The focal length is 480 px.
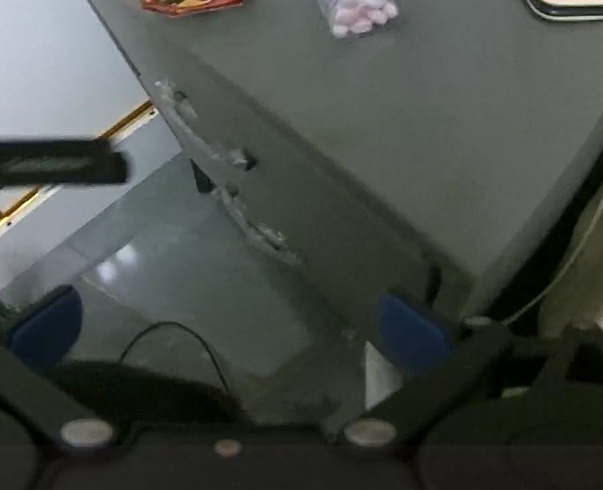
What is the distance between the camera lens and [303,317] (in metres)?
0.686

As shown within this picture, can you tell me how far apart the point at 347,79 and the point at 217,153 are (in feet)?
0.543

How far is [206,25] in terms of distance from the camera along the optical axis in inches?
10.66

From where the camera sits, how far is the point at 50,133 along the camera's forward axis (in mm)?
671

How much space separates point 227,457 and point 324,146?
0.593 feet

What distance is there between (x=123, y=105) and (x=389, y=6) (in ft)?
2.020

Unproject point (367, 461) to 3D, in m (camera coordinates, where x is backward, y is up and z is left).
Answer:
(-0.054, -0.027, -0.009)

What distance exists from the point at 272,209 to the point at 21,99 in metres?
0.456

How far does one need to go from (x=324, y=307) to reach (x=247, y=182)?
30.8 cm

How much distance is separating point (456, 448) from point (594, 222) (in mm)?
336

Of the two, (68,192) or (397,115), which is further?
(68,192)

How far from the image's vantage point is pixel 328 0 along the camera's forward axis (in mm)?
239

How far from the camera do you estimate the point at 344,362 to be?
65.0cm

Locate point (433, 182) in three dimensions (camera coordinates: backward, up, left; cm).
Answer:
(-20.0, 2.5, -5.7)

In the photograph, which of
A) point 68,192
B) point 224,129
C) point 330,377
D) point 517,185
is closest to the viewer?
point 517,185

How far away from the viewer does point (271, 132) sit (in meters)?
0.254

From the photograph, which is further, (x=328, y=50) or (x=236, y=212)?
(x=236, y=212)

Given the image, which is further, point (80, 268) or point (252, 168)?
point (80, 268)

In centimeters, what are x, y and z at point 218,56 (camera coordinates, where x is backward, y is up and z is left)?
(-25.6, 10.7, 4.6)

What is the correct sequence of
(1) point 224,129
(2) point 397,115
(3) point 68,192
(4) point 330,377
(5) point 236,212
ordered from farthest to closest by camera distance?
(3) point 68,192
(4) point 330,377
(5) point 236,212
(1) point 224,129
(2) point 397,115

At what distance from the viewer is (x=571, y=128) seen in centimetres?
19.5

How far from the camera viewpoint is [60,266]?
2.631ft

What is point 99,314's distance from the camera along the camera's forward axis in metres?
0.745
